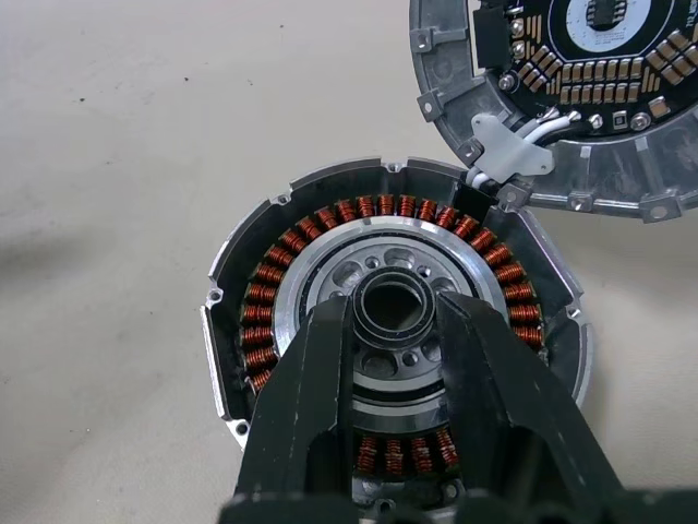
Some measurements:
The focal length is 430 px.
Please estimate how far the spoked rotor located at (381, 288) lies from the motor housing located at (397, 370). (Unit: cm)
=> 2.3 cm.
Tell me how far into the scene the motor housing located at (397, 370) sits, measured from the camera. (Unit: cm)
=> 9.7 cm.
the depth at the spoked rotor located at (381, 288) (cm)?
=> 11.1 cm.
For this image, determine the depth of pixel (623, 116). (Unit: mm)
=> 96 mm.
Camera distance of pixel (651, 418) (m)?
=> 0.112 m.
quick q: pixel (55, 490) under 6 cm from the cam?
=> No.
